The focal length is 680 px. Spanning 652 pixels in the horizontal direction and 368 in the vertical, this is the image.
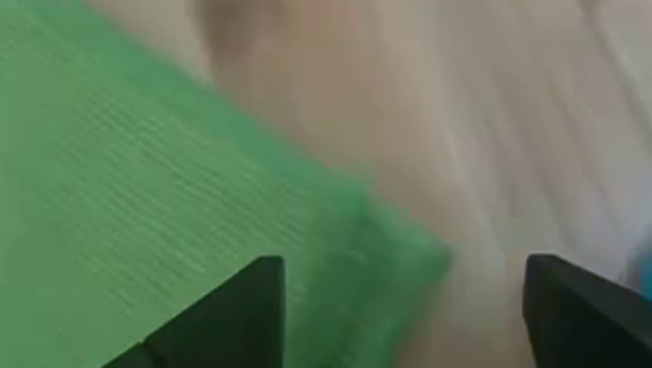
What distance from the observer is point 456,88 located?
0.428 feet

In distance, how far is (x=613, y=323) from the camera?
3.12 inches

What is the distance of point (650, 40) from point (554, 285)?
5.8 centimetres

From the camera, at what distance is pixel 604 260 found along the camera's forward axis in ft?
0.381

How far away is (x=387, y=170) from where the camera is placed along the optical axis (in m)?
0.130

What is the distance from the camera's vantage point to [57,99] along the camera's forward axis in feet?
0.498

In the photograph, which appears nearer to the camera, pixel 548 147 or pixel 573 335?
pixel 573 335

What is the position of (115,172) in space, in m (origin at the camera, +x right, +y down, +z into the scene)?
(-0.044, -0.002, 0.144)

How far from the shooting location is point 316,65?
13.9 centimetres

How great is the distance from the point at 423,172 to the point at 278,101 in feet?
0.109

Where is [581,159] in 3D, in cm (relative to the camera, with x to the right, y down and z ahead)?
(4.6, -0.4, 12.1)

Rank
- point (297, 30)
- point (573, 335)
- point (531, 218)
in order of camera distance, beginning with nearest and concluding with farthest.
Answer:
point (573, 335), point (531, 218), point (297, 30)

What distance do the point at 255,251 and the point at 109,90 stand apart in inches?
2.00

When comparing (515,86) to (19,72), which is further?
(19,72)

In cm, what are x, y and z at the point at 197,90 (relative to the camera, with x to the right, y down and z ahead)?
(-2.7, -2.0, 14.4)

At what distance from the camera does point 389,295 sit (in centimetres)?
12.3

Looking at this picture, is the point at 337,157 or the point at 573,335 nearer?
the point at 573,335

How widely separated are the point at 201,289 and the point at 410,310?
41 mm

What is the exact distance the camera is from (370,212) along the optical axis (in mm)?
128

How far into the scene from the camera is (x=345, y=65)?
0.137m

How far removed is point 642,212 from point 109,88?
4.35 inches

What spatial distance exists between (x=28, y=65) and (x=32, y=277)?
49mm

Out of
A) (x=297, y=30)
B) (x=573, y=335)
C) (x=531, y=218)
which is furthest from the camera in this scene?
(x=297, y=30)
